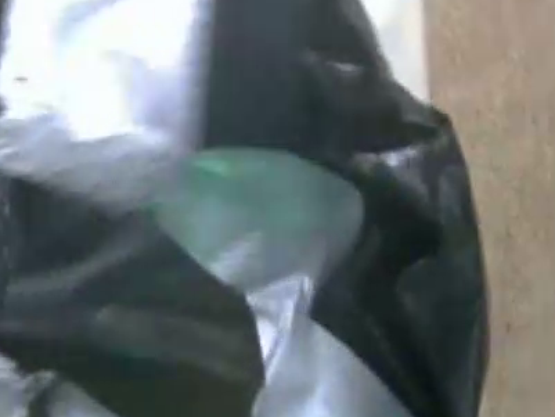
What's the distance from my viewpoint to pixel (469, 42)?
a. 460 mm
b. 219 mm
a
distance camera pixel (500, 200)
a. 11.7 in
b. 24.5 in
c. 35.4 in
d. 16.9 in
d
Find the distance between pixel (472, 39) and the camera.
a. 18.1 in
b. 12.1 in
a
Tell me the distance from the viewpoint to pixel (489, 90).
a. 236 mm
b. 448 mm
b
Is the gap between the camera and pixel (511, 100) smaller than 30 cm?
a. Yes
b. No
b
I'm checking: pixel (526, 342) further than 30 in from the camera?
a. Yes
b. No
b
